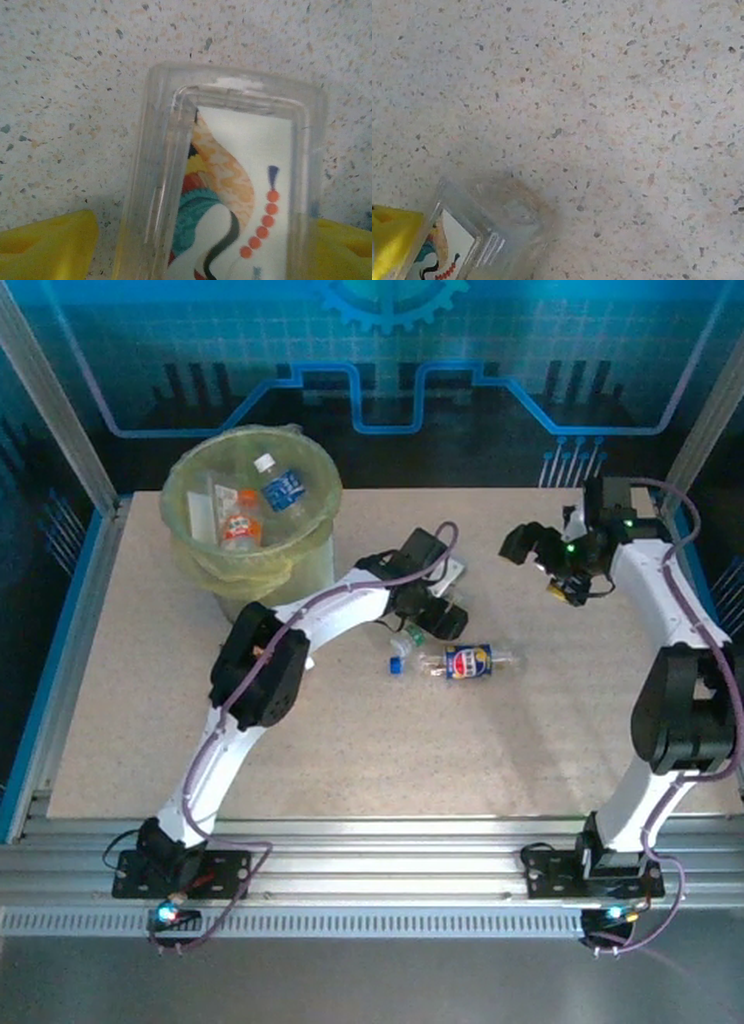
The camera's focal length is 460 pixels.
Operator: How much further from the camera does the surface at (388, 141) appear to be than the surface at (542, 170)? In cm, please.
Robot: Roughly 5.9 centimeters
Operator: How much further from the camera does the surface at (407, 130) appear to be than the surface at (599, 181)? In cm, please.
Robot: Roughly 6.8 centimeters
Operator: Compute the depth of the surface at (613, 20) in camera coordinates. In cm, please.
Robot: Roughly 24.6 centimeters
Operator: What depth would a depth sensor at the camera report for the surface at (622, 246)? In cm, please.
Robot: Roughly 24.5 centimeters
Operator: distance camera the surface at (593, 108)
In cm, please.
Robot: Roughly 25.2 centimeters
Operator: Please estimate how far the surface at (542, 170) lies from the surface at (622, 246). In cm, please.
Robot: Roughly 6.3 centimeters
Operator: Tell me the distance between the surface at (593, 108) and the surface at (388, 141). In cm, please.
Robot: Roughly 16.2 centimeters
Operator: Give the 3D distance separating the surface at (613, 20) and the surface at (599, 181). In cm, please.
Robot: Roughly 8.3 centimeters
